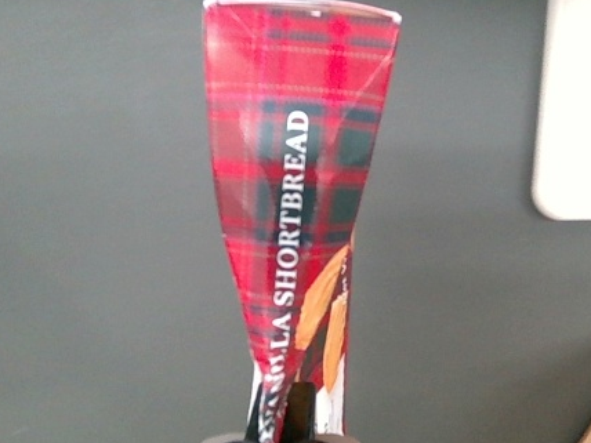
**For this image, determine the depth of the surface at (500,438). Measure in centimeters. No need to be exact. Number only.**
61

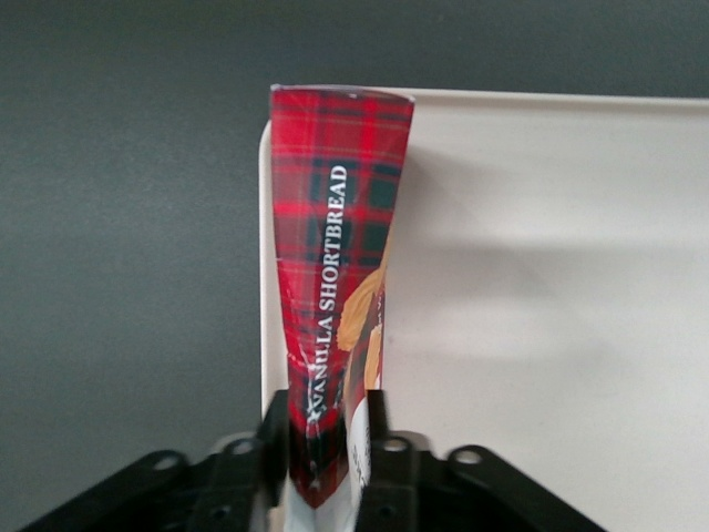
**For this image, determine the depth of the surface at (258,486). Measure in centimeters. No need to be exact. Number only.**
10

